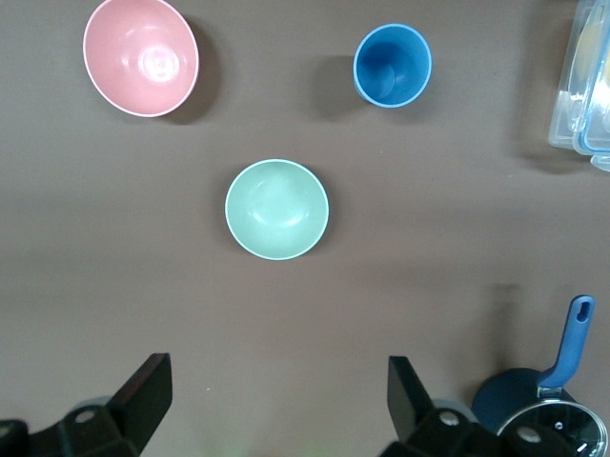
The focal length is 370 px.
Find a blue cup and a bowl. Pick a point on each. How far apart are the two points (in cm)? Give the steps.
Blue cup: at (393, 59), depth ≈ 46.5 cm
Bowl: at (140, 52), depth ≈ 46.8 cm
Difference across the image ≈ 32.2 cm
Depth difference = 46.8 − 46.5 = 0.3 cm
Straight-line distance = √(difference across the image² + depth difference²) = √(32.2² + 0.3²) = 32.2 cm
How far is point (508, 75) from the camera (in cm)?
49.3
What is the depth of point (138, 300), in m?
0.575
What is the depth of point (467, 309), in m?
0.583
